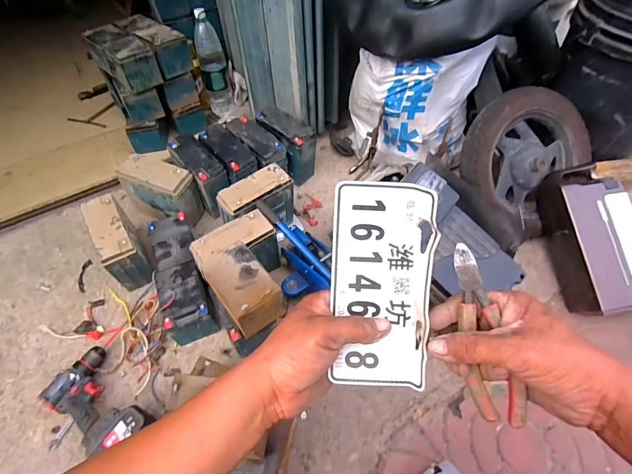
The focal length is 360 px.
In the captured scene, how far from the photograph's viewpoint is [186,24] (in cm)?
123.0

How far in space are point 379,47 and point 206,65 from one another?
657 mm

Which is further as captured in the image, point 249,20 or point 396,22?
point 249,20

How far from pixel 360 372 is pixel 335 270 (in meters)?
0.096

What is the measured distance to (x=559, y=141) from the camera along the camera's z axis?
94.6 centimetres

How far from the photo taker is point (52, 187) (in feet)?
3.717

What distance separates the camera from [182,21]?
1221 millimetres

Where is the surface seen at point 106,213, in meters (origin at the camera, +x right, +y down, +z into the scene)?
(-0.480, -0.054, 0.802)

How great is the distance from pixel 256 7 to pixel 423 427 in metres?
1.121

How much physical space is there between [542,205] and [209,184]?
0.837 m

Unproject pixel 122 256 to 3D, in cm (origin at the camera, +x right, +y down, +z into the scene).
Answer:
(-43.4, 4.4, 78.2)

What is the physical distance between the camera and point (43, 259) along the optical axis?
0.932 metres

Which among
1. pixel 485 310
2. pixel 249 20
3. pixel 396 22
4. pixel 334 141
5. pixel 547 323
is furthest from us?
pixel 334 141

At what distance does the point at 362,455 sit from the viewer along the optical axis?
68.4 centimetres

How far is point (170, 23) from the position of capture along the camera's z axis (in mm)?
1209

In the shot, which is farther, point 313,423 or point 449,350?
point 313,423

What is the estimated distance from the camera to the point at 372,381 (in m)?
0.326

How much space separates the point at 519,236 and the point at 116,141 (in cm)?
129.2

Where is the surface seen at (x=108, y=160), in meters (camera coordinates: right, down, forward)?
(-0.712, -0.261, 1.203)

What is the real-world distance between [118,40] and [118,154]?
1.156 feet

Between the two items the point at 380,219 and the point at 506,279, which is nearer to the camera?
the point at 380,219

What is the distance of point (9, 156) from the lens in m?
1.234

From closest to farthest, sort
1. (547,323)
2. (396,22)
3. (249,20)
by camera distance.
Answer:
1. (547,323)
2. (396,22)
3. (249,20)
